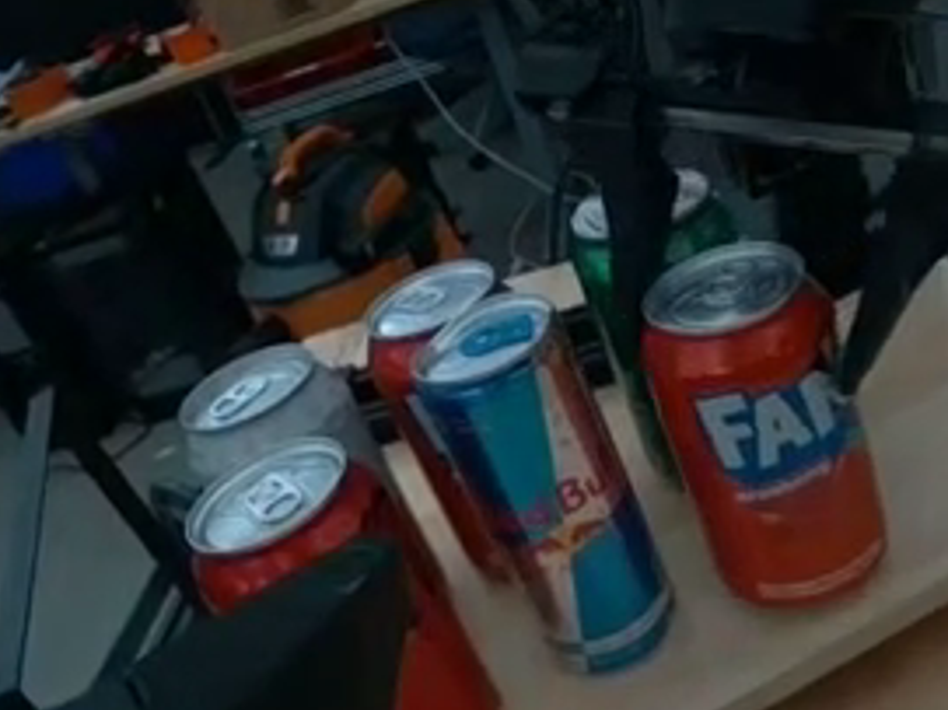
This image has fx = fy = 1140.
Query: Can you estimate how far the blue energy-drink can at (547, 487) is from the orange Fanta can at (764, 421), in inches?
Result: around 2.9 inches
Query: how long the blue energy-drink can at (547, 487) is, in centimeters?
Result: around 13.8 centimeters
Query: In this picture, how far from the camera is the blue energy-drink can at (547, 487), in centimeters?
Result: around 37.3 centimeters
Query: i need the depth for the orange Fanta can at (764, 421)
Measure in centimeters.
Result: around 36.2 centimeters
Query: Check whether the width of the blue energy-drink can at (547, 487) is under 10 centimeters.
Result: yep
